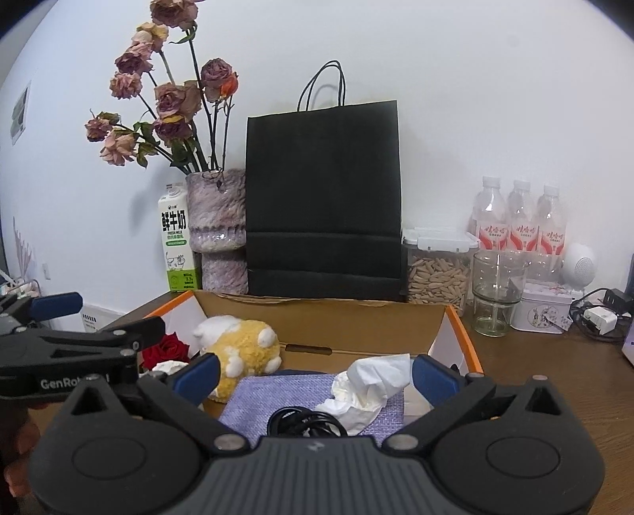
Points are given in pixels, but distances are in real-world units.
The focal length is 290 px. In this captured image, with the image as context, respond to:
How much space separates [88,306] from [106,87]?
33.21 inches

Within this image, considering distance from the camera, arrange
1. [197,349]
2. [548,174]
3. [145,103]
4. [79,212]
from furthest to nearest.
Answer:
1. [79,212]
2. [145,103]
3. [548,174]
4. [197,349]

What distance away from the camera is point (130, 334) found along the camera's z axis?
0.460ft

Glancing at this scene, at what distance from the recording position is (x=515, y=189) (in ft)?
1.343

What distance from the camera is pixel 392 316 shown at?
0.326 metres

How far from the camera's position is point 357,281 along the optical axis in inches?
17.83

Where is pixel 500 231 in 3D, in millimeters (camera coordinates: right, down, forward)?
(299, -89, 411)

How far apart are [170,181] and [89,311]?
741mm

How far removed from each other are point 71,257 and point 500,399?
1.372 m

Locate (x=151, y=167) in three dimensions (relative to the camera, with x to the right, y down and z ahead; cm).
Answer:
(-44.0, -31.3, 64.8)

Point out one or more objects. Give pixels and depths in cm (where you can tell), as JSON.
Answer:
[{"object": "black paper bag", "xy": [323, 197], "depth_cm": 43.5}, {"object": "glass", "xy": [495, 293]}, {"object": "lidded jar", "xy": [436, 269], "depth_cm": 41.6}, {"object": "table", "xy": [555, 376], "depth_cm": 26.0}, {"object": "milk carton", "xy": [176, 246], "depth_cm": 56.5}, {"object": "purple cloth", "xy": [285, 396], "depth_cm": 22.4}]

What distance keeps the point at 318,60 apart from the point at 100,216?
0.821 metres

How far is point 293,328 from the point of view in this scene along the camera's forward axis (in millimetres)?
362

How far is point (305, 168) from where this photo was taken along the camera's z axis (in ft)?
1.414

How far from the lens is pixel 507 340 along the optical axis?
35.2cm

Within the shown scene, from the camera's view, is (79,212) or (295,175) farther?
(79,212)

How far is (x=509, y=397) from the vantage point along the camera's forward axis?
0.242 ft

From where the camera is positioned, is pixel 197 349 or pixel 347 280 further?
pixel 347 280
